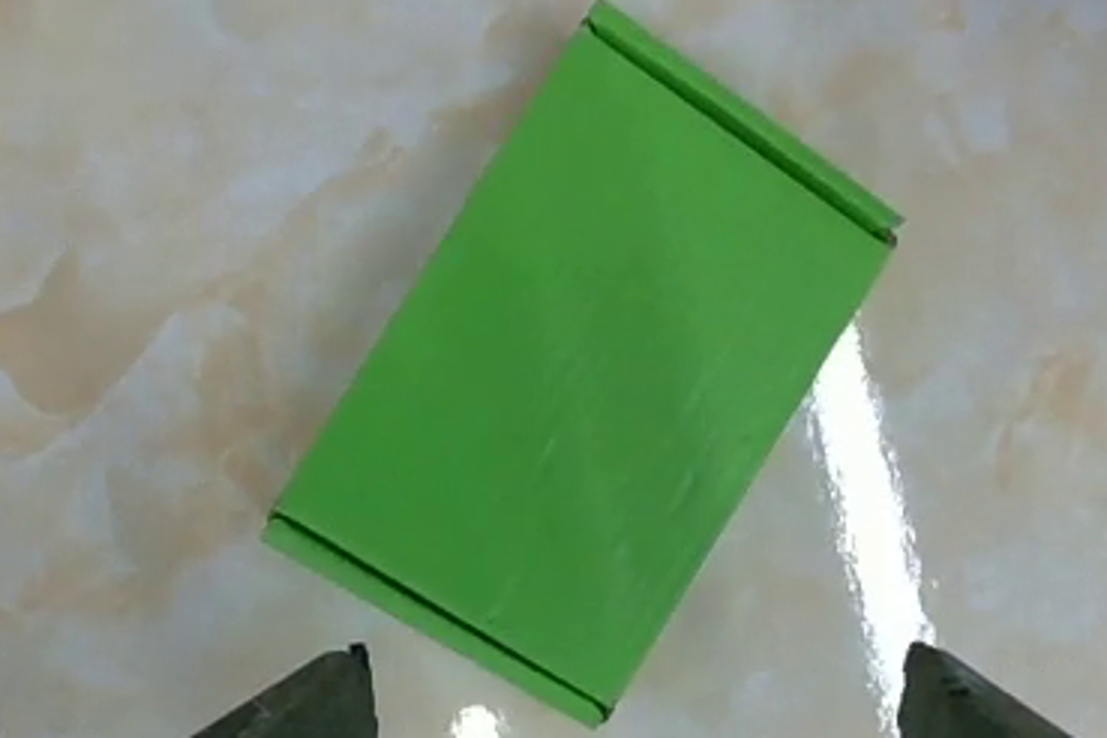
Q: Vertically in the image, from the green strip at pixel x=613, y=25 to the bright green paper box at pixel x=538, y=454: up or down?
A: down
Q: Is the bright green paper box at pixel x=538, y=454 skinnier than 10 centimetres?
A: yes
